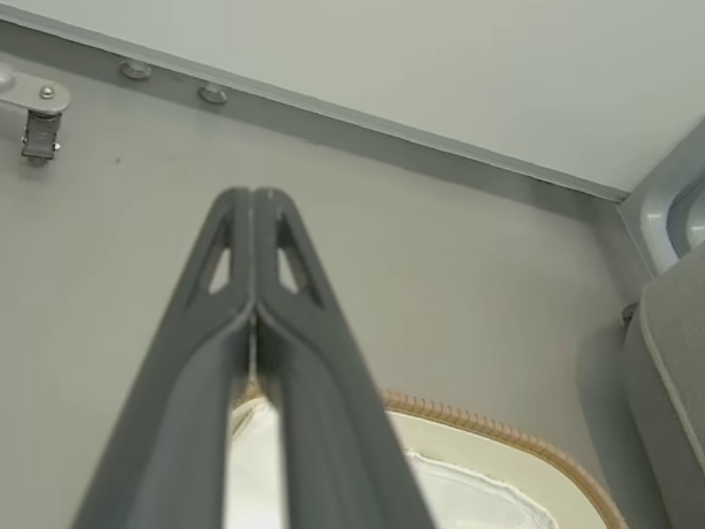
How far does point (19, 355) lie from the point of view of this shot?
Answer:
53.8 centimeters
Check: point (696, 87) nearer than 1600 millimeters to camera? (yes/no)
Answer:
yes
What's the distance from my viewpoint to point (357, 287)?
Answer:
75.9 centimeters
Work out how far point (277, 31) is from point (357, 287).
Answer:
31.3 centimeters
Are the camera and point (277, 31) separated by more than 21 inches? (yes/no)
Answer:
yes
